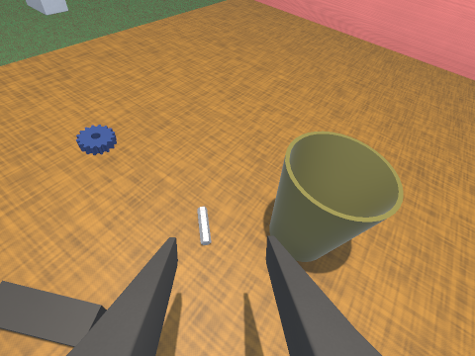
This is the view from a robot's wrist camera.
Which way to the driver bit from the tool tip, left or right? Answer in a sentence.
It's left for the driver bit.

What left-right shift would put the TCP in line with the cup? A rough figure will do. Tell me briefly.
About 97 millimetres to the right, I think.

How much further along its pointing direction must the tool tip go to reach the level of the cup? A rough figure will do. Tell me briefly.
Looks like 94 millimetres.

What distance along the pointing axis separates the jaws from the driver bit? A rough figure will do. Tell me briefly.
About 92 millimetres.

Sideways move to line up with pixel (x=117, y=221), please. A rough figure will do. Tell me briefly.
Best guess: 92 millimetres to the left.

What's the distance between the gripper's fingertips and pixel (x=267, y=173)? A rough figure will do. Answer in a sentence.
That's about 169 millimetres.

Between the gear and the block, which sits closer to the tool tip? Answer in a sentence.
Pretty sure it's the block.

